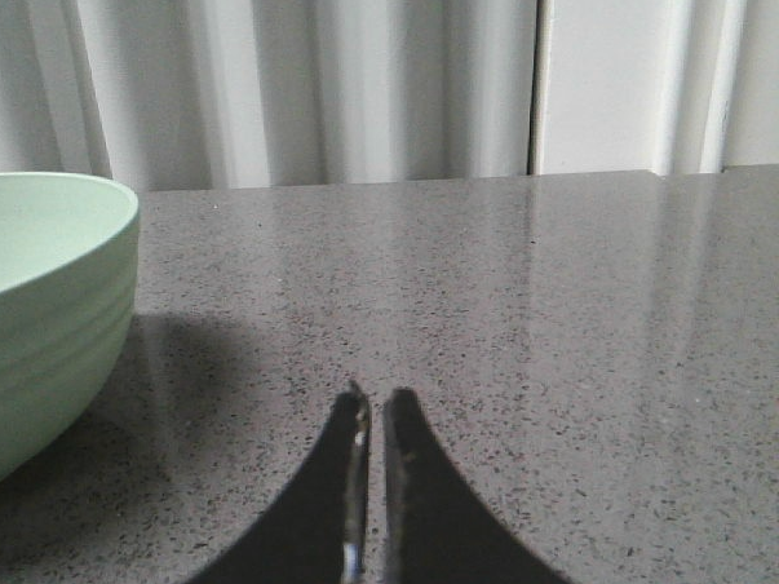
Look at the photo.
**Question:** gripper has to go left to reach the green bowl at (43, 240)?
A. No B. Yes
**Answer:** B

**Question:** Ignoring left-right and up-down, how far ahead of the fingers along the tool axis is the green bowl?
A. 0.212 m B. 0.097 m
**Answer:** A

